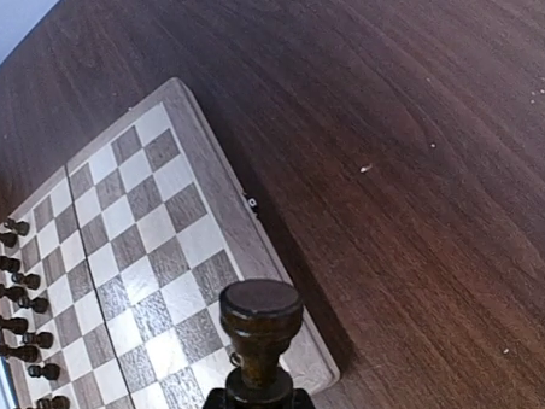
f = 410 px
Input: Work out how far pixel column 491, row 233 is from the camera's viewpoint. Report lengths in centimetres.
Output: 24.4 centimetres
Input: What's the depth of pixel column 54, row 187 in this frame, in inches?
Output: 14.6 inches
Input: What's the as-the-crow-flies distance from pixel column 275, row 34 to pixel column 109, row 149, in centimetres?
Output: 18.9 centimetres
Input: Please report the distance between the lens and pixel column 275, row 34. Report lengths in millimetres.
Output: 361 millimetres
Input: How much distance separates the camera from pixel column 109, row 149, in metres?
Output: 0.357 metres
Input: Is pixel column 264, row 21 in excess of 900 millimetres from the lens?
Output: nope
